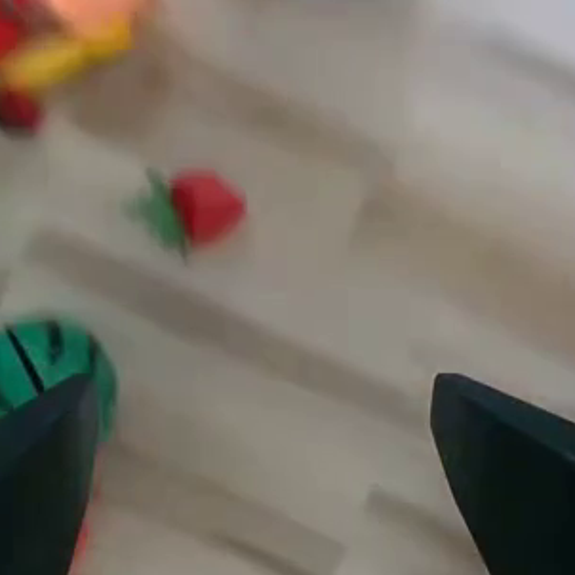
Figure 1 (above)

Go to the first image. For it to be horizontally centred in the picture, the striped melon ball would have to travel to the right.
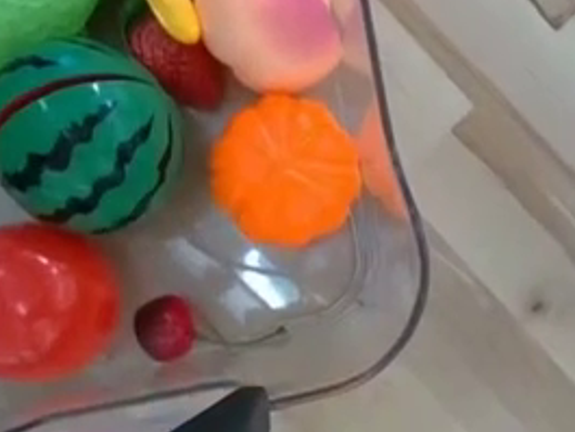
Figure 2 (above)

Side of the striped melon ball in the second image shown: left.
